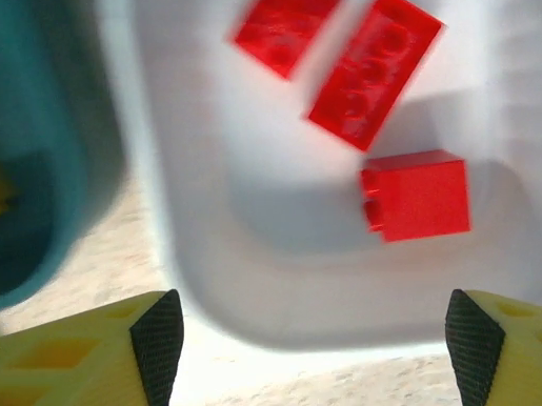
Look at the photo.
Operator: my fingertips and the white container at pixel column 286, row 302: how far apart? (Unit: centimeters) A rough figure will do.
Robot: Approximately 9 cm.
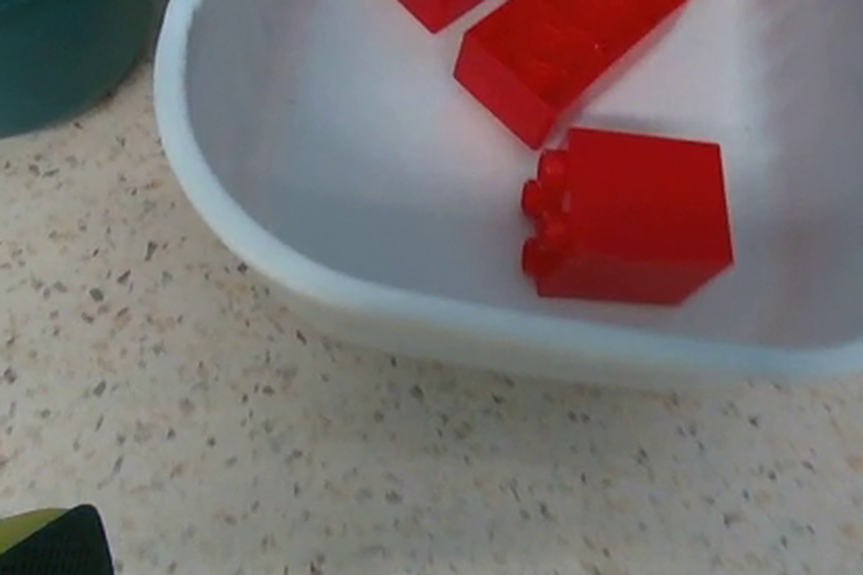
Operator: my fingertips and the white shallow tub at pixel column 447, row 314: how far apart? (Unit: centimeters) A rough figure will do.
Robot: Approximately 5 cm.
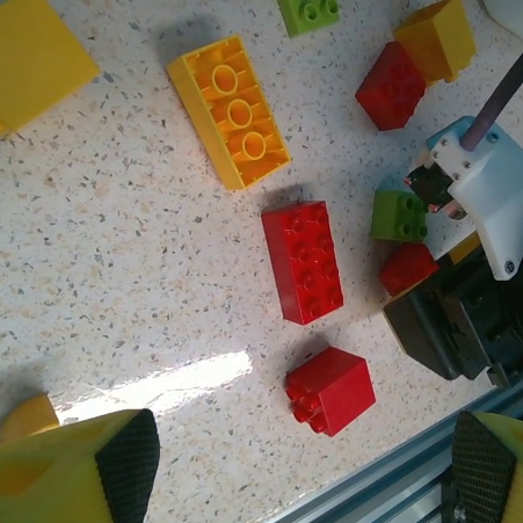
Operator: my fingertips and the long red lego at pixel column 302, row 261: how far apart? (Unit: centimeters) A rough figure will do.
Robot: Approximately 15 cm.
